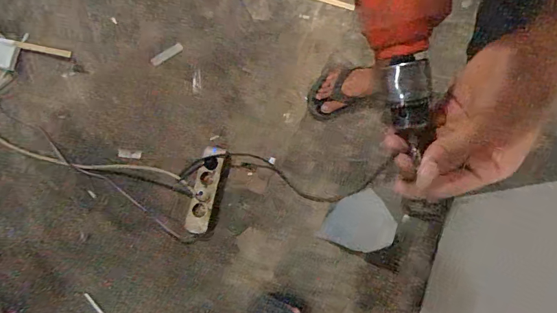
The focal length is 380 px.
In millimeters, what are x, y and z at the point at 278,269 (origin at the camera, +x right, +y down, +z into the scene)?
(-1, 312, 1059)

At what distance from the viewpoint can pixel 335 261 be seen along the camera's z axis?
1063 mm

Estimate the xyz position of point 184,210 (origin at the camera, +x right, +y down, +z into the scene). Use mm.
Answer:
(-262, 151, 1071)

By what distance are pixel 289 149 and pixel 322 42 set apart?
35.0 centimetres

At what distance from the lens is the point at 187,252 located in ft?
3.47

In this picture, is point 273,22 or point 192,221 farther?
point 273,22

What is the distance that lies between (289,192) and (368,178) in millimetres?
231

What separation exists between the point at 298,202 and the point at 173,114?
0.49 m

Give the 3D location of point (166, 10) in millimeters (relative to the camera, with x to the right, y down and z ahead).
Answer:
(-390, -507, 1333)

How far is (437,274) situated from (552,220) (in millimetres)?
309

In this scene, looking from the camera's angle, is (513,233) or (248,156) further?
(248,156)

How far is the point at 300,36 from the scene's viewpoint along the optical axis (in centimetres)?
119.3

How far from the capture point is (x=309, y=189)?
112.1 centimetres

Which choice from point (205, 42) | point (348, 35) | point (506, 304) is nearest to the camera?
point (506, 304)

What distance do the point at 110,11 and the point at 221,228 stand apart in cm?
82.8

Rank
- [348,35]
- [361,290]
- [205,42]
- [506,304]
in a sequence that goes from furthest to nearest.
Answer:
[205,42], [348,35], [361,290], [506,304]

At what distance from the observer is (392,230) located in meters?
1.06

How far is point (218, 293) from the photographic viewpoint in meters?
1.11

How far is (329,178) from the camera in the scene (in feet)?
3.67

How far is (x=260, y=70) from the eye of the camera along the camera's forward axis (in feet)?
3.81

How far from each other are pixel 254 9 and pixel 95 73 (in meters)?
0.51

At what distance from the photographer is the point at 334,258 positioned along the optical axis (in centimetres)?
106.6

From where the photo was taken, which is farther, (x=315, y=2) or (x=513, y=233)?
(x=315, y=2)
